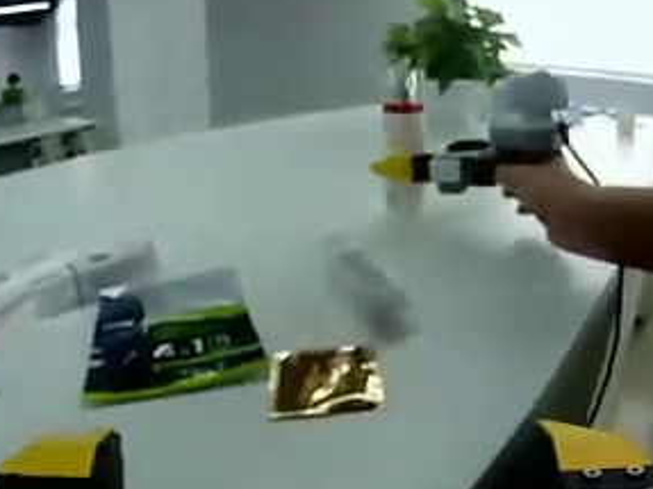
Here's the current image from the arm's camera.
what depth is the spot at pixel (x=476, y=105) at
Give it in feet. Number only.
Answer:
3.7
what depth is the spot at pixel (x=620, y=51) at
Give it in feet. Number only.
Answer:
6.4
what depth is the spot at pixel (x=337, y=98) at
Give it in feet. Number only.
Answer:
10.4
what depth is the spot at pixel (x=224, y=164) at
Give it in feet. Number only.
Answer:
2.9
